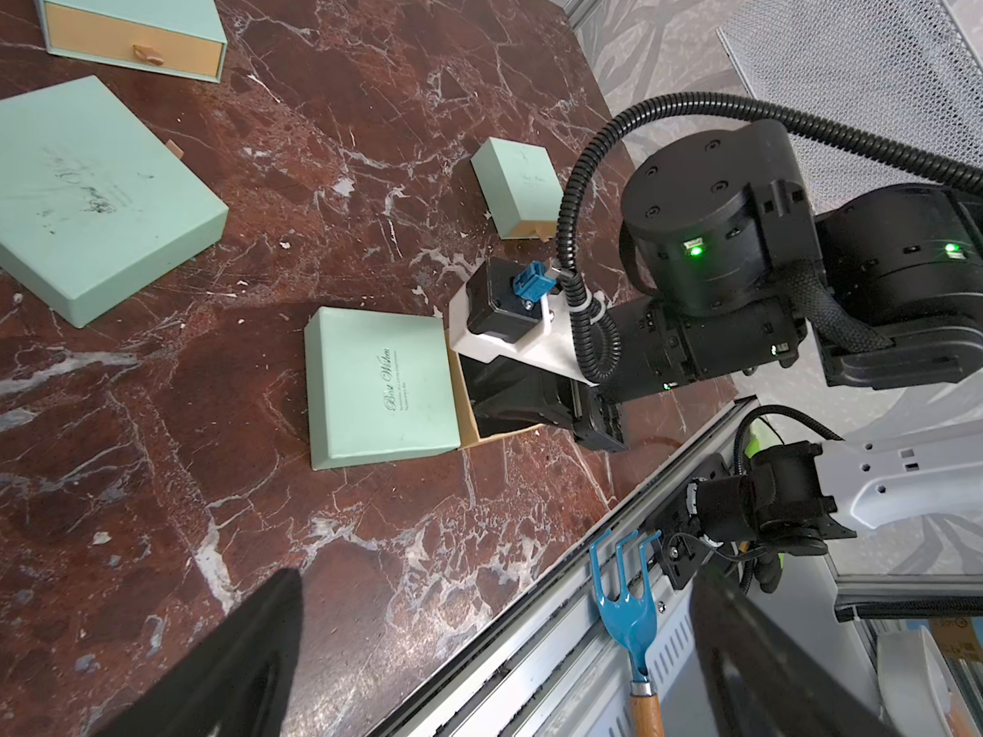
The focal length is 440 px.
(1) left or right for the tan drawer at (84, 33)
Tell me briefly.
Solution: For the tan drawer, it's left.
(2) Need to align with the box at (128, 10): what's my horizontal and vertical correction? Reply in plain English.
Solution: 22.1 centimeters to the left and 13.5 centimeters up in the gripper frame.
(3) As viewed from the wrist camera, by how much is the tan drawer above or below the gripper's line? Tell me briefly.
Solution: Just 12.3 centimeters up.
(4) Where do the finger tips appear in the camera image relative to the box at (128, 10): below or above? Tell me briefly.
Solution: The finger tips appear below the box at (128, 10) in the camera image.
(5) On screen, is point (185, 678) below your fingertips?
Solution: Yes.
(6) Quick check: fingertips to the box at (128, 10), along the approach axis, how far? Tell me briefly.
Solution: That'd be 26.0 centimeters.
